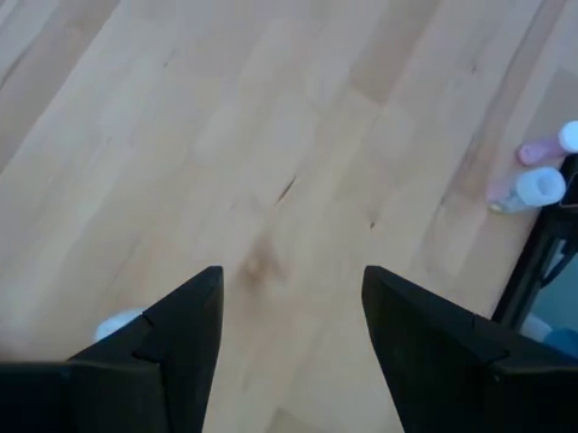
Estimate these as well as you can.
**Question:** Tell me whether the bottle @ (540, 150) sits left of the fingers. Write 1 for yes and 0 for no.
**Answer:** 0

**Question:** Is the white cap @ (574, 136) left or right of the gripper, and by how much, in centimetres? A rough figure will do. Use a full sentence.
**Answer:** Seen from the wrist camera, the white cap @ (574, 136) is offset from the fingertips by 26 cm right.

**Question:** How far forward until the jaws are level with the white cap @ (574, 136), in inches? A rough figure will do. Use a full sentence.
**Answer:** In the pointing direction, the distance still to close between the jaws and the white cap @ (574, 136) is 9 in.

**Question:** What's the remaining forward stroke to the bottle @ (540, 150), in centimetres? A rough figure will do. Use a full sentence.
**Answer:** Measured along the approach axis, the fingertips are short of the bottle @ (540, 150) by 27 cm.

